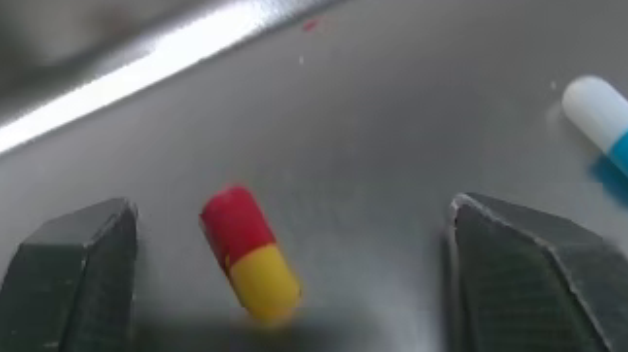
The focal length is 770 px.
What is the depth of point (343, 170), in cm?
10.7
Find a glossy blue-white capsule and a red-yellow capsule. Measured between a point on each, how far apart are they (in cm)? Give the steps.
Glossy blue-white capsule: pixel (603, 113), depth ~ 10.7 cm
Red-yellow capsule: pixel (265, 286), depth ~ 9.9 cm
Gap in the image plane ~ 5.3 cm
Depth gap = 10.7 - 9.9 = 0.8 cm
Distance = sqrt(gap in the image plane**2 + depth gap**2) = sqrt(5.3**2 + 0.8**2) = 5.4 cm
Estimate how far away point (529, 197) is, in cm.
10.5
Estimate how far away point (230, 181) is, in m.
0.106
